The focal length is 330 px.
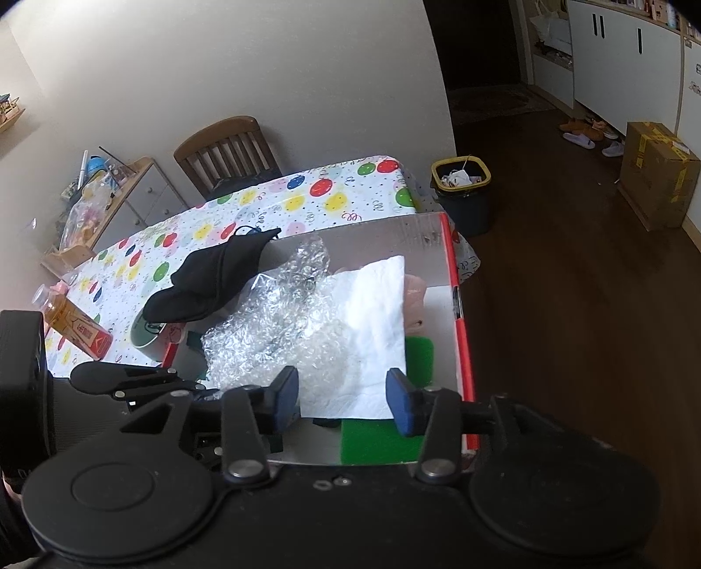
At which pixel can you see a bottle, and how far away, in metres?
(74, 324), 0.431 metres

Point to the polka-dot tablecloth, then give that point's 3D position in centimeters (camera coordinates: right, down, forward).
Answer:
(306,197), at (-6.7, -17.7, 54.9)

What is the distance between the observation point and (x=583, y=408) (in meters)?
0.77

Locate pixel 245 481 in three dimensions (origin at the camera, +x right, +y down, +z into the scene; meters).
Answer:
(-0.020, 0.037, 0.056)

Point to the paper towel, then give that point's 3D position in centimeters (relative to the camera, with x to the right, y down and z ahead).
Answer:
[376, 315], at (2.3, 1.2, 23.2)

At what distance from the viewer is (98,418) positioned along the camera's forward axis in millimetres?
143

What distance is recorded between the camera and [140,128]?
3.453 ft

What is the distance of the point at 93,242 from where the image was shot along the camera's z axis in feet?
2.77

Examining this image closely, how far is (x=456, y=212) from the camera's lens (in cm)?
121.9

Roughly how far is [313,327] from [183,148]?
1.26 metres

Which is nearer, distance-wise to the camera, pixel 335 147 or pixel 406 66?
pixel 406 66

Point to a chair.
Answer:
(223, 153)

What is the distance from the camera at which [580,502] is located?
0.134 ft

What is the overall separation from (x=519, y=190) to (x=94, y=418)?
5.639 ft

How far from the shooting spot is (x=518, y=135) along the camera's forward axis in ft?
5.47

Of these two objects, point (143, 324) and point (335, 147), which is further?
point (335, 147)

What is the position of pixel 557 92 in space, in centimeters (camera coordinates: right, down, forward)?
(160.5, -155.7, 169.8)

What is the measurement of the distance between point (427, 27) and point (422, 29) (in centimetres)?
2.2

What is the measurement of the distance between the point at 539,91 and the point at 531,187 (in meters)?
1.41

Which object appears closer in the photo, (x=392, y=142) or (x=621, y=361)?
(x=621, y=361)

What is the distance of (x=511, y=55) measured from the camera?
190.0cm
